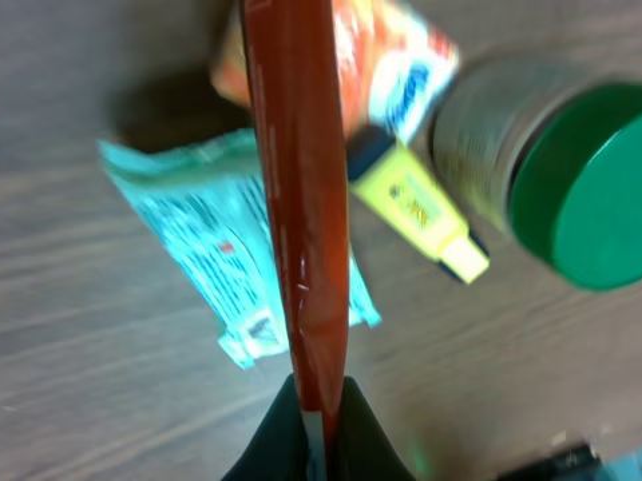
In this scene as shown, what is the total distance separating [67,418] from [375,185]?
0.20 meters

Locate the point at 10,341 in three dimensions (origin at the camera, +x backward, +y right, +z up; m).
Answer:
(-0.195, -0.140, -0.046)

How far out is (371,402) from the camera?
282 millimetres

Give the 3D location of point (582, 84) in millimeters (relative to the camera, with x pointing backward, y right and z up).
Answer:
(-133, 81, 48)

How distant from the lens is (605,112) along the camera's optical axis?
0.12 metres

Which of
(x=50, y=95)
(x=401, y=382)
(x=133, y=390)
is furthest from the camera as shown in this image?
(x=401, y=382)

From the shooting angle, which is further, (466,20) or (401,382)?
(401,382)

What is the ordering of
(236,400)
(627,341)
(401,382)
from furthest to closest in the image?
(627,341)
(401,382)
(236,400)

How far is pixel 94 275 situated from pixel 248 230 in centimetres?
7.7

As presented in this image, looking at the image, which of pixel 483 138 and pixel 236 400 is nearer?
pixel 483 138

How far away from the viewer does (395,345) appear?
26.0 centimetres

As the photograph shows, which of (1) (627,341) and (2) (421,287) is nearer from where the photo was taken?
(2) (421,287)

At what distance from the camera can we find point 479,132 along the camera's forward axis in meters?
0.15

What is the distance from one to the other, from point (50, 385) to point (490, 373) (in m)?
0.27

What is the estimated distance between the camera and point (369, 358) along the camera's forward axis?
0.853 ft

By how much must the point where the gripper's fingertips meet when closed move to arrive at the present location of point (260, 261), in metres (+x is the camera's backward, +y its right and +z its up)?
(-0.084, -0.026, 0.026)

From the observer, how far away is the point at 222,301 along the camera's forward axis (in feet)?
0.61

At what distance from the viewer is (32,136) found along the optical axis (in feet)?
0.51

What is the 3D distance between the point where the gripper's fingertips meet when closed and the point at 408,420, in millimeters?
236

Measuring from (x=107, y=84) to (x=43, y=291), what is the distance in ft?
0.31

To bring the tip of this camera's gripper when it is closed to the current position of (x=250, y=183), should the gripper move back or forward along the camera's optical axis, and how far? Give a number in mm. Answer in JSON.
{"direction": "forward", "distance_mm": 56}

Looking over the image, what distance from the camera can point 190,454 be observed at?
0.871 ft

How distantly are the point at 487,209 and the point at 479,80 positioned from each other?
51 millimetres

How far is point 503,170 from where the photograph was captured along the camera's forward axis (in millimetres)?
142

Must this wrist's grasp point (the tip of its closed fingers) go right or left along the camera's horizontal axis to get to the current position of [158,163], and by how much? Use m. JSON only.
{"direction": "left", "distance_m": 0.056}

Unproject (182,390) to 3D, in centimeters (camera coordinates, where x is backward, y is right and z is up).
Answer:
(-23.6, -7.5, -8.2)

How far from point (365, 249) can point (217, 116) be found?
95 millimetres
